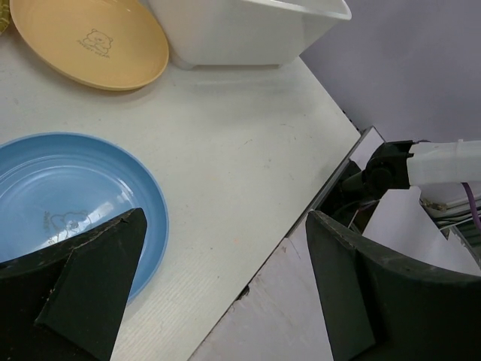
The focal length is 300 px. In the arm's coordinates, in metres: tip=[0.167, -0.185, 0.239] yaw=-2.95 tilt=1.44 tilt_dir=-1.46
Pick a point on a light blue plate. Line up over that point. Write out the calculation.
Light blue plate: pixel (68, 182)
Spot straight below the gripper: (118, 287)
Gap right in the image ≈ -0.077 m
Gap up in the image ≈ 0.102 m
Image right, in the arm's axes = (cos(yaw), sin(yaw)) = (cos(-2.95), sin(-2.95)) = (-0.982, -0.190)
Image up, in the arm's axes = (-sin(yaw), cos(yaw)) = (0.190, -0.982)
Move = gap right × image right + gap up × image up = -0.077 × (-0.982, -0.190) + 0.102 × (0.190, -0.982) = (0.095, -0.086) m
Target = tip + move = (0.167, -0.185) + (0.095, -0.086) = (0.262, -0.271) m
Length of the move = √(0.095² + (-0.086)²) = 0.128 m
Already lined up (within 0.02 m)? 0.128 ≥ 0.02, so no
